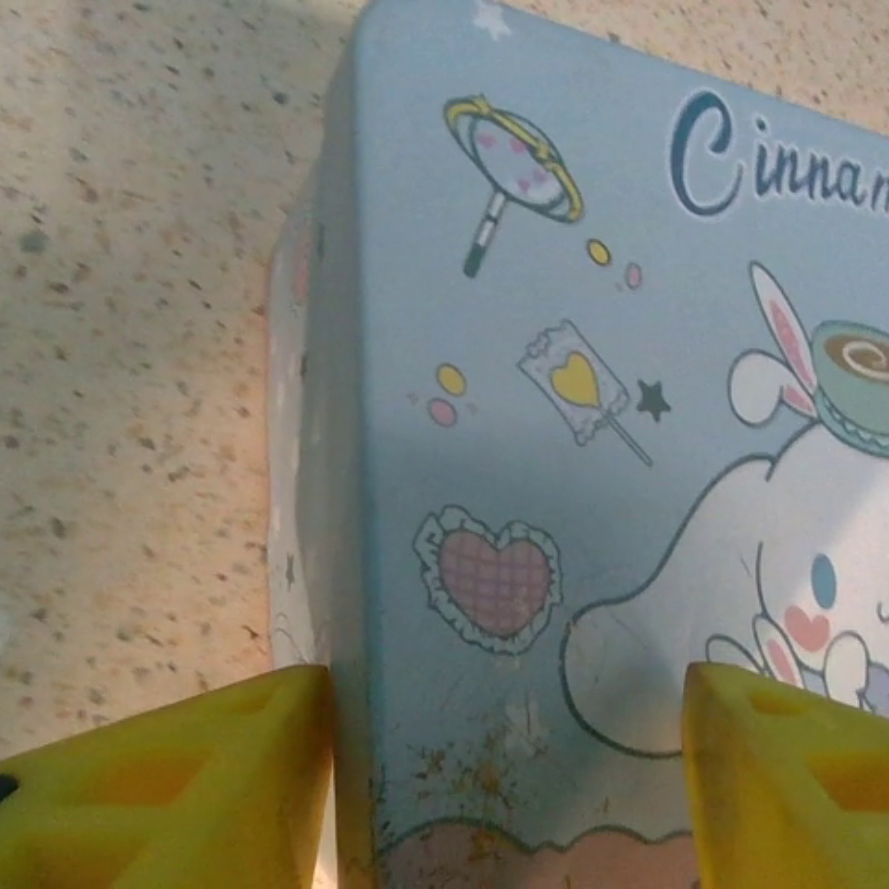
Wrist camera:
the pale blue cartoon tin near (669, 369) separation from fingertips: 53 mm
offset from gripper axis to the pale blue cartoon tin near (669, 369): 24 mm right and 34 mm up
